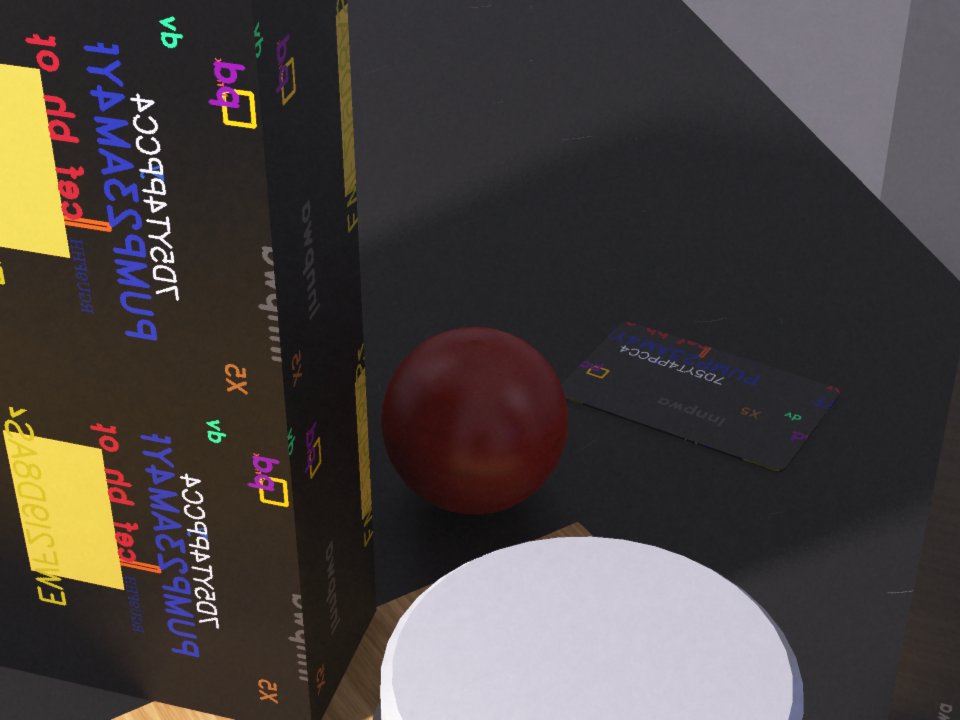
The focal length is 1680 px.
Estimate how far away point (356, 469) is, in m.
0.454
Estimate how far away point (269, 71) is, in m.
0.349
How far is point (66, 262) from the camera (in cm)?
38.7
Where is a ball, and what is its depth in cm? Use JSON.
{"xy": [474, 420], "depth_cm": 49.7}
